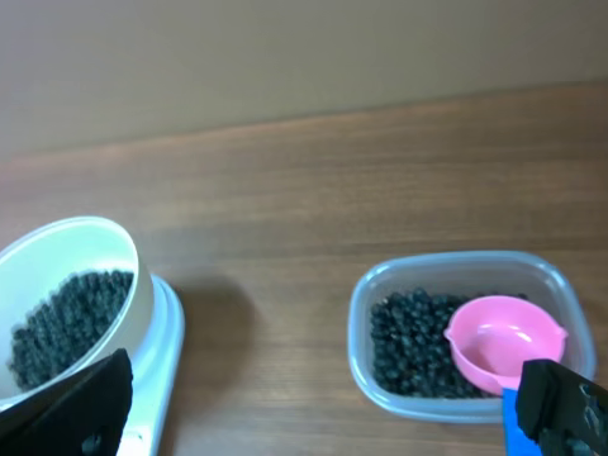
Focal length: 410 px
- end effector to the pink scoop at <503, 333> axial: 0.182 m
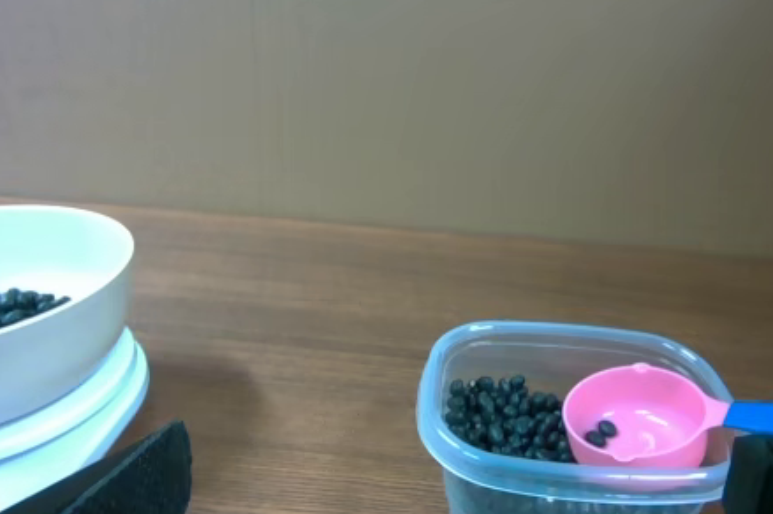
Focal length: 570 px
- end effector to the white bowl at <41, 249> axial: 0.261 m
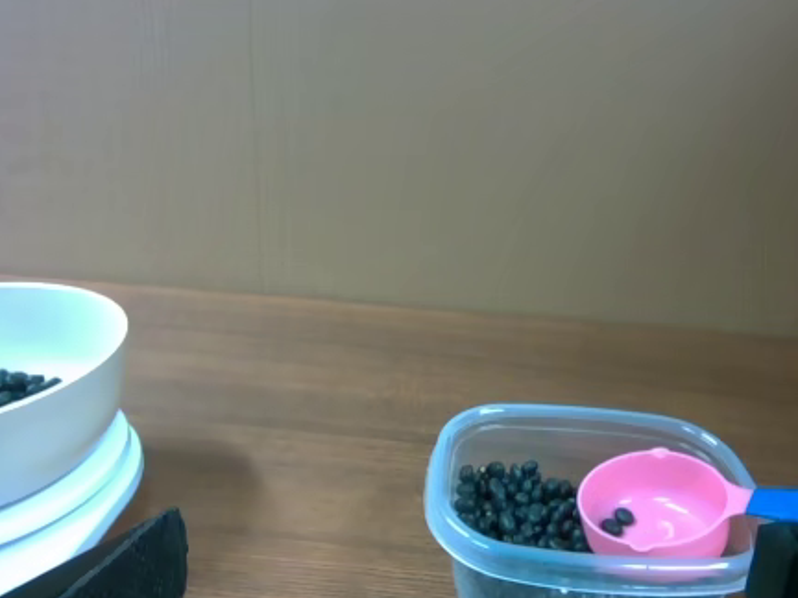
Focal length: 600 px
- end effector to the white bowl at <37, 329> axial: 0.261 m
